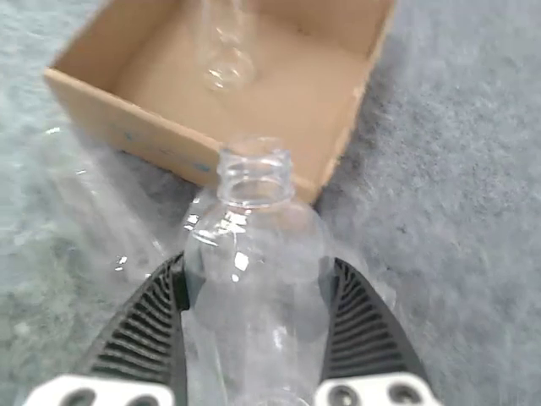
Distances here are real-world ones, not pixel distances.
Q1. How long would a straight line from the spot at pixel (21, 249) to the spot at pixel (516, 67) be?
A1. Around 37.2 cm.

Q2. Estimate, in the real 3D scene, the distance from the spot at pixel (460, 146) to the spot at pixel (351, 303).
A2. Estimated: 20.4 cm.

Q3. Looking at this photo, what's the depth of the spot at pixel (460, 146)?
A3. Around 26.6 cm.

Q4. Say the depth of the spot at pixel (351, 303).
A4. It's about 10.6 cm away.

